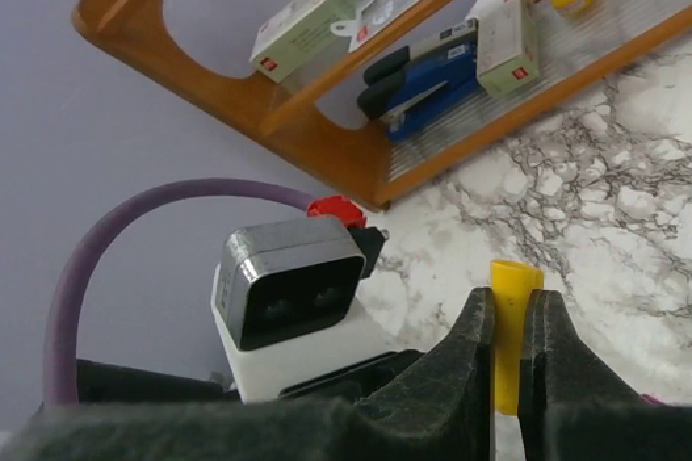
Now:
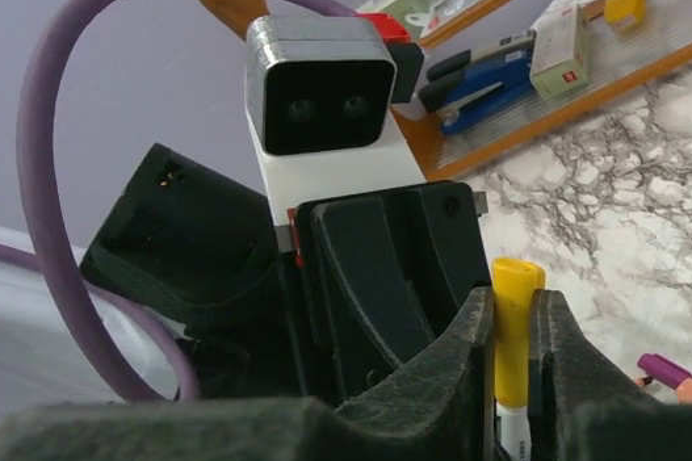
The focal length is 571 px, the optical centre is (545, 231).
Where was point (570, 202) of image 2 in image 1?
[535, 217]
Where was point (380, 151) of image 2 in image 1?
moved
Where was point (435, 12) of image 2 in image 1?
[362, 19]
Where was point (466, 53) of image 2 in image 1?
[404, 50]
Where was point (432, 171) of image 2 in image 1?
[384, 186]
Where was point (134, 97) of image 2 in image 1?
[30, 144]
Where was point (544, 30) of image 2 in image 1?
[486, 20]
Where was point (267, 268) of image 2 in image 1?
hidden
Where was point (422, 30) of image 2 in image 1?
[350, 42]
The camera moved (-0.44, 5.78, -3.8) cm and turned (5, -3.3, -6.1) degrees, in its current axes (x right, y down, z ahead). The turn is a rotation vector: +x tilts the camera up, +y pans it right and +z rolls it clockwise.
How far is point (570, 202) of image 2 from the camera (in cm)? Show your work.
Same point in image 1: (535, 217)
Lens distortion: small
Corrected for the turn = (535, 217) rotated by (-5, 3.3, 6.1) degrees = (567, 268)
Disparity in y = 268 - 202 = 66 px
Pixels from centre = 268 - 231 = 37 px
Depth = (focal length × move down - pixels from centre × move ahead) / disparity = (571 × 5.78 - 37 × (-3.8)) / 66 = (3300.38 - (-140.6)) / 66 = 3440.98 / 66 = 52.1 cm
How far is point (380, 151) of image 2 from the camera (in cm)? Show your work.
Same point in image 1: it moved, so can't triangulate
Depth ≈ 21.3 cm
